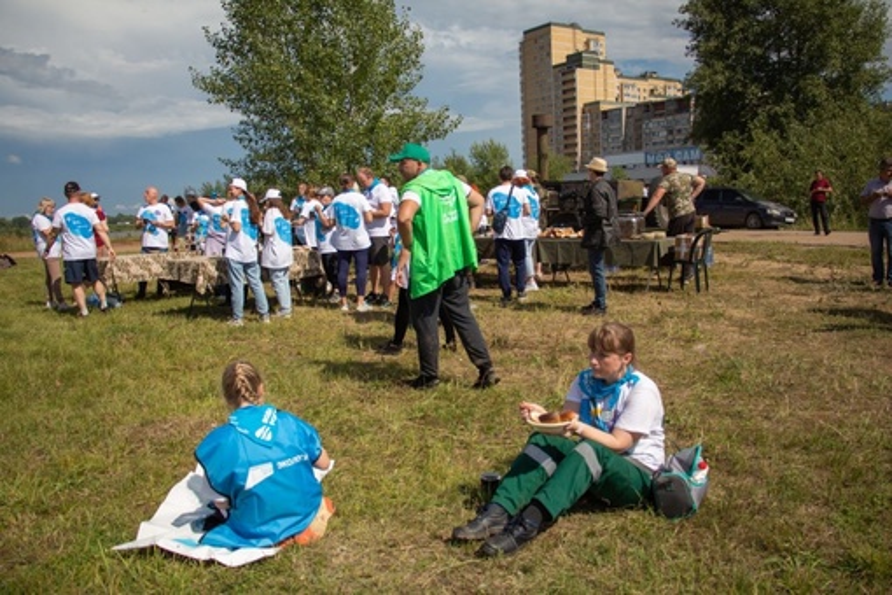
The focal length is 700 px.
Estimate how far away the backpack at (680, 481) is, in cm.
345.7
